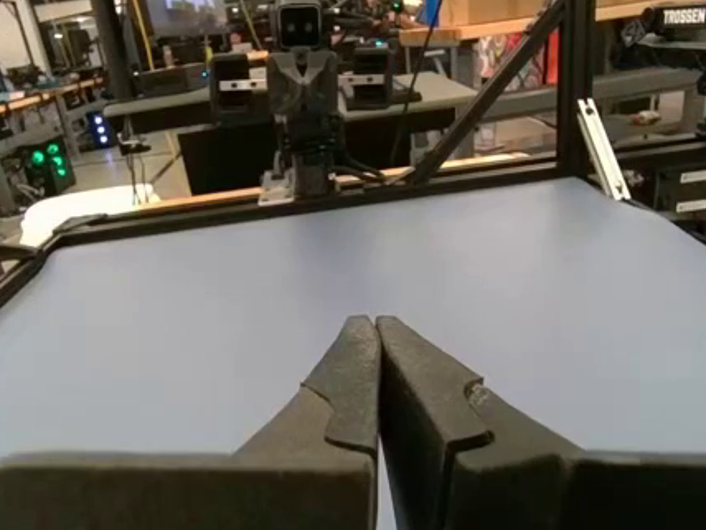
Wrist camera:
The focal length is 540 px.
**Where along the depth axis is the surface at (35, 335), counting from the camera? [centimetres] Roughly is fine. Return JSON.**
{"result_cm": 51}

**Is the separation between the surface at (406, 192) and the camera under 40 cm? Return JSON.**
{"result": false}

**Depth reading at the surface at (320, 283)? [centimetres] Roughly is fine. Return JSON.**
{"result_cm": 54}

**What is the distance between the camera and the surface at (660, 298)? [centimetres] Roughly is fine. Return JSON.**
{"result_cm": 44}

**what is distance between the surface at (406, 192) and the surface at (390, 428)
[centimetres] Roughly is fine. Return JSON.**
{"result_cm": 70}

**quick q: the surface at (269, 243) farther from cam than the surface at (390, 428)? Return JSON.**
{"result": true}

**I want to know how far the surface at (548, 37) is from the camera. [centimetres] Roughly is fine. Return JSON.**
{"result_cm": 70}

